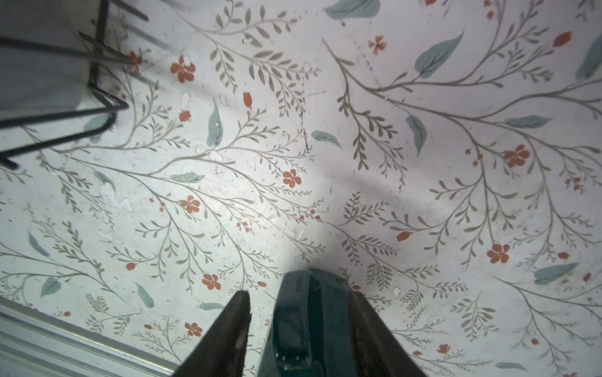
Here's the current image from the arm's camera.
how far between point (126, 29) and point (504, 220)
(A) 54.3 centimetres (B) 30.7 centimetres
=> B
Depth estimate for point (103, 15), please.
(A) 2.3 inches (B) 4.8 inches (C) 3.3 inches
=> B
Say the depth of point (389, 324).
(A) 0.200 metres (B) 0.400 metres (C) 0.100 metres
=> A
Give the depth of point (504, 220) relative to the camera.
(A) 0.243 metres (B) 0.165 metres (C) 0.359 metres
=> B
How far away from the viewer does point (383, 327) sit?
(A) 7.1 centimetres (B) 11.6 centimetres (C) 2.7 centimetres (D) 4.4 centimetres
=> A
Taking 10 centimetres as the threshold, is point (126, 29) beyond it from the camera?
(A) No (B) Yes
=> B
